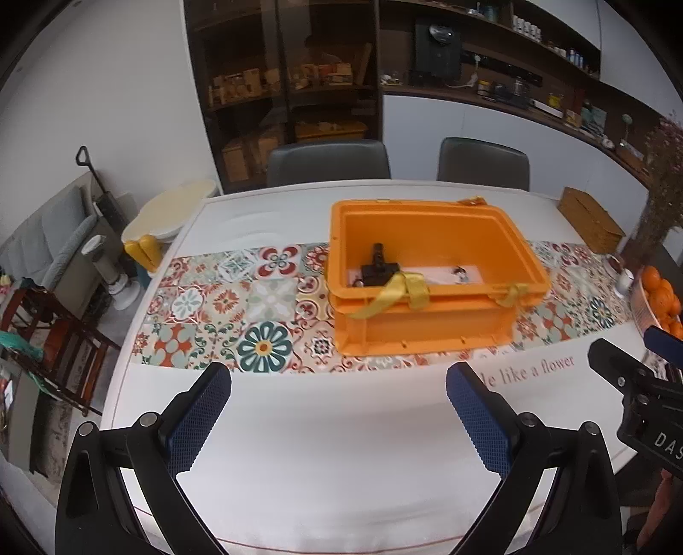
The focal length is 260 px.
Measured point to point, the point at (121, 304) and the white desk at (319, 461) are 191 cm apart.
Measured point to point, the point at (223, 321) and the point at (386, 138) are 104 cm apart.
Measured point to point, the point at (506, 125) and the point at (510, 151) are 48 cm apart.
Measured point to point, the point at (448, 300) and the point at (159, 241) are 139 cm apart.
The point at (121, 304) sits 140 cm from the camera.
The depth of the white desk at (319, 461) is 28 cm.
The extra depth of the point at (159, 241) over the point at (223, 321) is 70 cm.
